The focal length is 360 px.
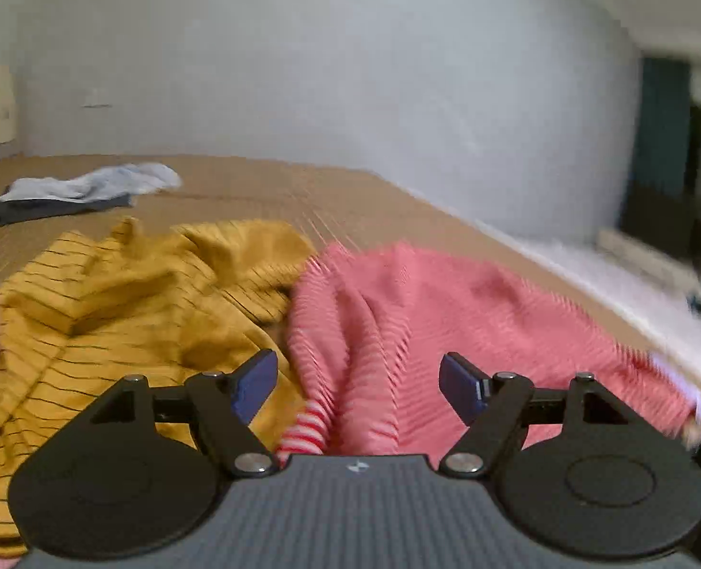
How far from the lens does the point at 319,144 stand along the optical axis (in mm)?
1766

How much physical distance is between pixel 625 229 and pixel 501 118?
180.2 centimetres

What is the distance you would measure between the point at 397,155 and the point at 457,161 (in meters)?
0.41

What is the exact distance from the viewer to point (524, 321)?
1.525 feet

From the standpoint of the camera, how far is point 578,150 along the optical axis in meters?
2.25

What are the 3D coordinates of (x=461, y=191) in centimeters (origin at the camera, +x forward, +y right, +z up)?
(212.4, 69.4, 58.6)

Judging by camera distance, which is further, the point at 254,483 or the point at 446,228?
the point at 446,228

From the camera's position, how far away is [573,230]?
8.435 ft

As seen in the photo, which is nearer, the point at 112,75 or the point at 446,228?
the point at 446,228

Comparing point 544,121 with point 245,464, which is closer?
point 245,464

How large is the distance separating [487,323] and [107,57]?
6.631 ft

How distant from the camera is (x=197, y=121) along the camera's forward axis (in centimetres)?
153.9

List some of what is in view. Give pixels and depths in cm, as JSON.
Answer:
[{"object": "red-and-white striped shirt", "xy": [408, 318], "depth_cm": 42.4}, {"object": "mustard striped garment", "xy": [121, 299], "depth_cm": 28.3}]

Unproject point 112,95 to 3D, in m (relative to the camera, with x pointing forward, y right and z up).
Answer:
(1.335, -1.220, 0.955)

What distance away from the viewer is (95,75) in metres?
1.25

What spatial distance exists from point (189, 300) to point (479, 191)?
2.20 m

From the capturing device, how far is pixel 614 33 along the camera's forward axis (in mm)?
1825

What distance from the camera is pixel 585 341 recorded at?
1.392ft
